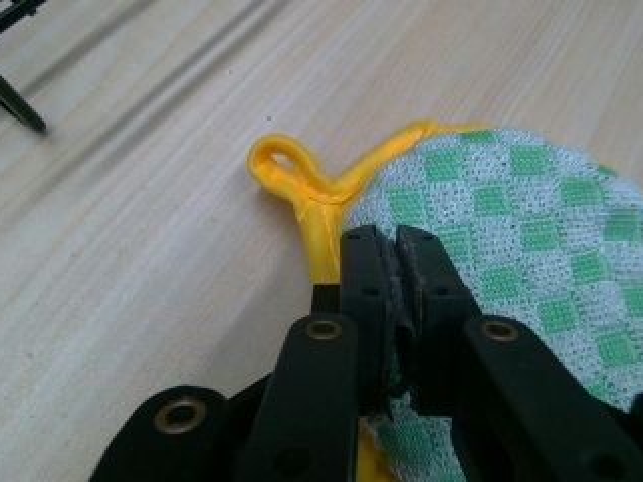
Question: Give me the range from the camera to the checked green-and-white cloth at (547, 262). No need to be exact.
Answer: The camera is 0.12 metres from the checked green-and-white cloth at (547, 262).

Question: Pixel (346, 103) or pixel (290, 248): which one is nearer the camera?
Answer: It's pixel (290, 248).

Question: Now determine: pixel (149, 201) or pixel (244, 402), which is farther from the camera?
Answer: The more distant is pixel (149, 201).

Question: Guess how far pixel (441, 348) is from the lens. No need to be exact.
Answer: 0.08 metres, roughly.

